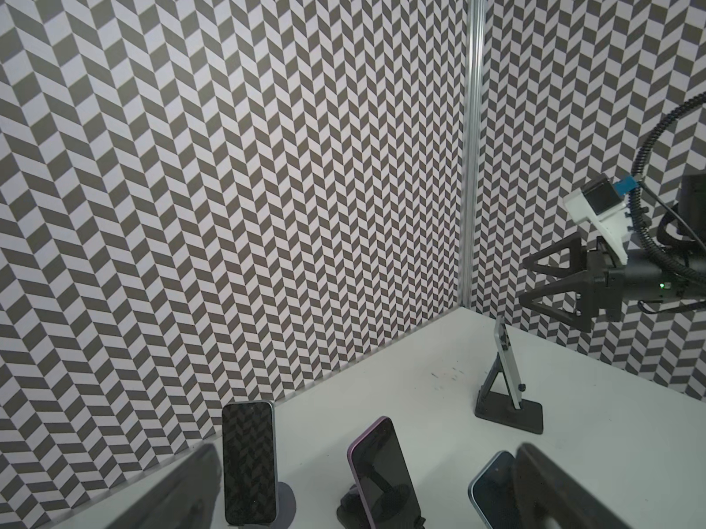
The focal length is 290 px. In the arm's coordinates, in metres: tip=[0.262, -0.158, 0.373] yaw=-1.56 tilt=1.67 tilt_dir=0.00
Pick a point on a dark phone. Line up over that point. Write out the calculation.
Dark phone: pixel (492, 487)
Where the gripper would land: below the image
Offset right in the image ≈ 0.113 m
Offset up in the image ≈ 0.149 m
Image right, in the arm's axes = (cos(yaw), sin(yaw)) = (cos(-1.56), sin(-1.56)) = (0.011, -1.000)
Image up, in the arm's axes = (-sin(yaw), cos(yaw)) = (1.000, 0.011)
Move = offset right * image right + offset up * image up = 0.113 * (0.011, -1.000) + 0.149 * (1.000, 0.011) = (0.150, -0.111) m
Target = tip + move = (0.262, -0.158) + (0.150, -0.111) = (0.412, -0.269) m
Distance to move = sqrt(0.150^2 + (-0.111)^2) = 0.187 m
Lined up before moving (within 0.02 m)? 0.187 >= 0.02, so no
